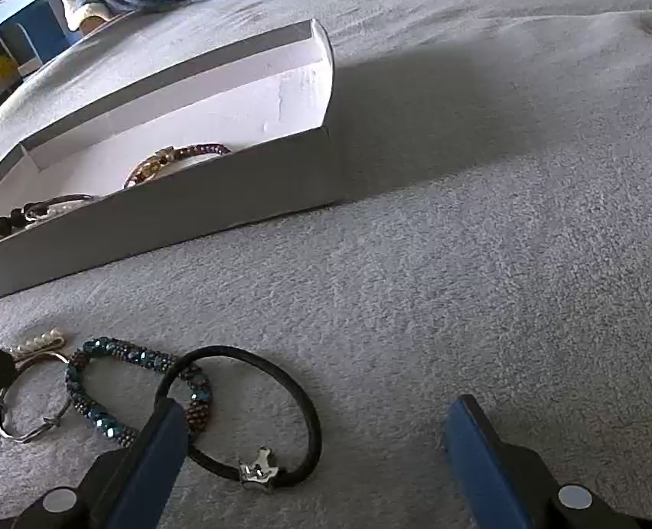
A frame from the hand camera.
| front-most of the spot at pixel x=171, y=256, the spot at pixel x=236, y=426 | The spot at pixel x=236, y=426. |
| distance between the spot at pixel x=171, y=256 and the spot at pixel x=76, y=427 | 91 mm. |
| the spot at pixel x=270, y=385 distance from the spot at pixel x=47, y=95 | 704 mm. |
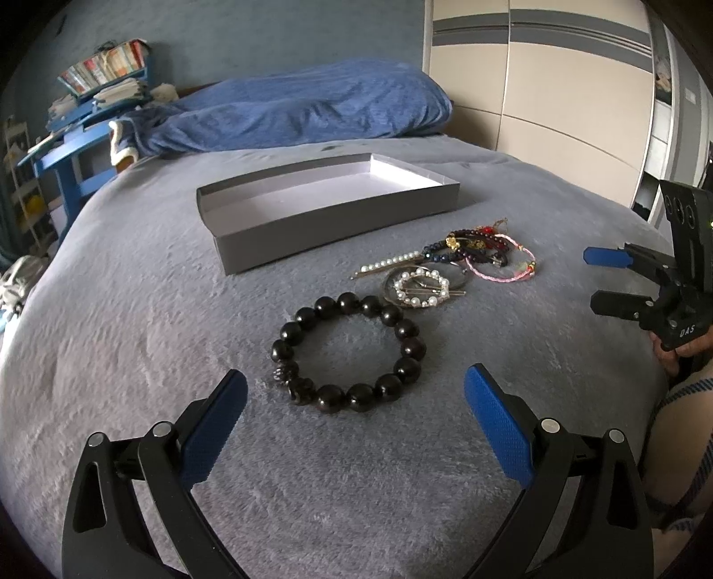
| front-most of the spot at pixel x=536, y=310, the spot at pixel x=247, y=469 | The spot at pixel x=247, y=469. |
| distance between the spot at pixel x=536, y=310 and the spot at pixel x=247, y=469 | 217 mm. |
| the spot at pixel x=397, y=67 distance from the spot at pixel x=202, y=293 | 1316 mm. |
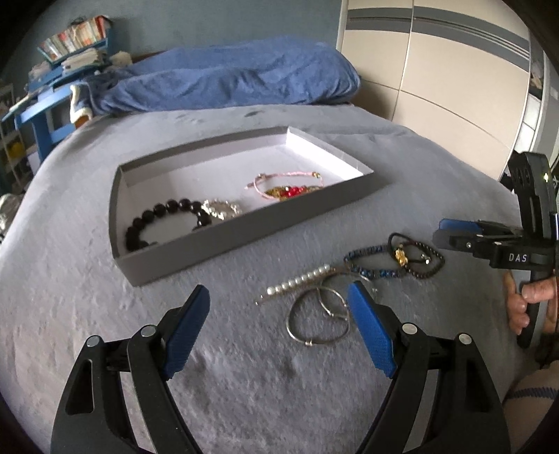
| front-most of the spot at pixel x=183, y=77, the spot at pixel x=177, y=270 | The spot at pixel x=177, y=270. |
| distance between the spot at pixel x=355, y=324 and the spot at pixel x=177, y=270 | 144 mm. |
| the spot at pixel x=240, y=163 distance from the spot at pixel x=183, y=77 | 764 mm. |
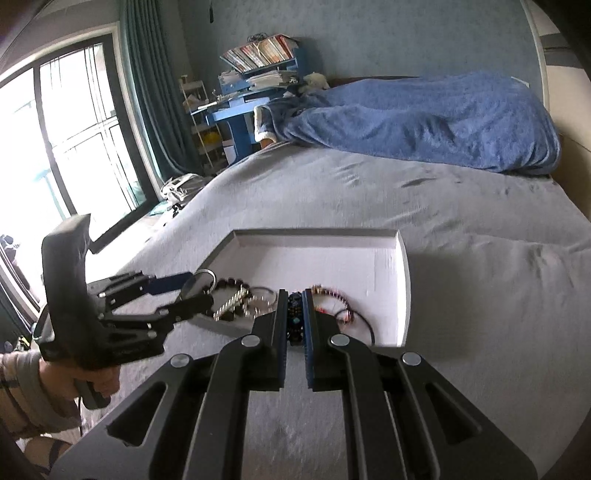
| front-most of the spot at pixel x=366, y=257, the spot at pixel x=394, y=376 | The spot at pixel x=394, y=376. |
| distance between the spot at pixel x=357, y=74 and the spot at pixel x=366, y=257 | 1577 mm. |
| the spot at pixel x=219, y=270 distance from the spot at pixel x=221, y=165 | 2003 mm. |
